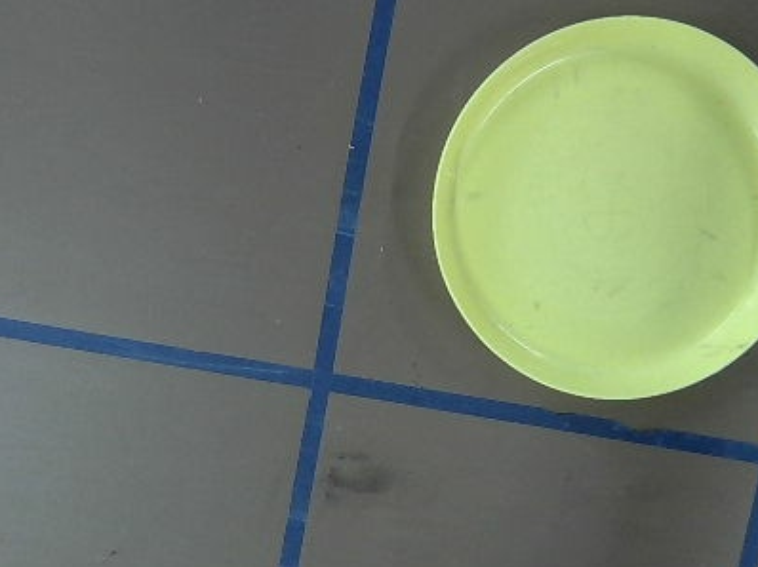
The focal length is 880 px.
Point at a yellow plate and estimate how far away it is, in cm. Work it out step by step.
Pixel: (627, 195)
Opposite edges: (622, 18), (622, 398)
Size in pixels = 398 - 18 = 380 px
Real size ~ 18.4 cm
Depth = focal length * real size / size in pixels = 880 * 18.4 / 380 = 42.6 cm
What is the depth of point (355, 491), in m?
0.46
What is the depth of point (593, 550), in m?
0.46
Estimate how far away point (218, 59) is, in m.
0.43
